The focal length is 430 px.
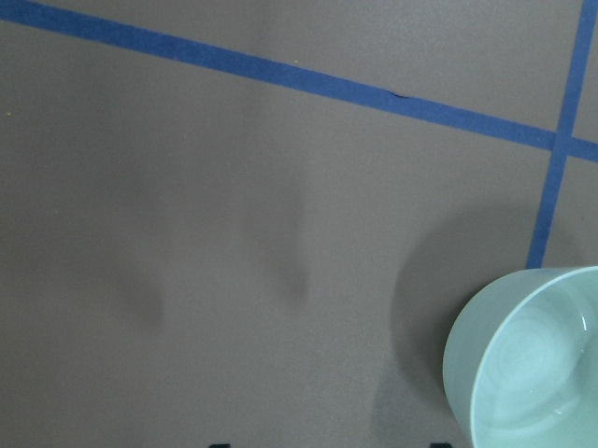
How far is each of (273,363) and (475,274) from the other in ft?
0.377

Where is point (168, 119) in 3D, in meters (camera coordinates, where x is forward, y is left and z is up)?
(0.193, 0.058, 0.048)

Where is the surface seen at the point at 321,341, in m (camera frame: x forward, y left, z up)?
(0.218, -0.012, -0.058)

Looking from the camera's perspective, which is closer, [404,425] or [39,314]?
[39,314]

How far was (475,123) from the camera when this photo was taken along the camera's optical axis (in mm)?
219

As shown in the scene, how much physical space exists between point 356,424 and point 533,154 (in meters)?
0.169

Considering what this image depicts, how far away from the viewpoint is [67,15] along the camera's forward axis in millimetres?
181

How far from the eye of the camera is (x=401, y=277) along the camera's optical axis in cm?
22.2

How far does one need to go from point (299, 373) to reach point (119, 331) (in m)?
0.089

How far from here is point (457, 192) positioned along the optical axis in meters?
0.222

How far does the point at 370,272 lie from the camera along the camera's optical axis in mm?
218

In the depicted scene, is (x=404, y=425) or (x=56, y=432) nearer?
(x=56, y=432)

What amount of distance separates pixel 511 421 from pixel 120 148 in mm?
243

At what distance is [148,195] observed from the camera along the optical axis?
19.5cm

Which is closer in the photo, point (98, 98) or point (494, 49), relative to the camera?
point (98, 98)

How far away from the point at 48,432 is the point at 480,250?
0.752ft

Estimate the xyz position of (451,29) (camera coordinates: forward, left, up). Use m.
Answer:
(0.211, -0.074, 0.096)

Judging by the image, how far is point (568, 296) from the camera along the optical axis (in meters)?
0.232

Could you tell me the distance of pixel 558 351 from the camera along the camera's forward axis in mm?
237

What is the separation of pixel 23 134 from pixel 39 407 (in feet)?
0.404

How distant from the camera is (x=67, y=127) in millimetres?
186
